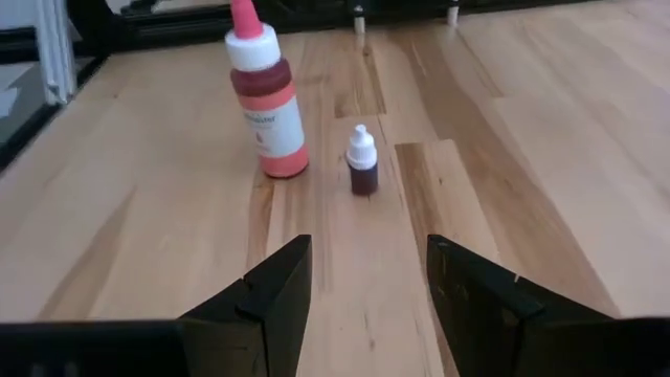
what move, relative to the hand itself, reaches the pink bottle at x=267, y=93

You'd move 5.1 centimetres left, 4.0 centimetres up and 9.9 centimetres forward.

Estimate the distance between the fingertips and the small bottle at x=363, y=160.

It's 9.5 centimetres.

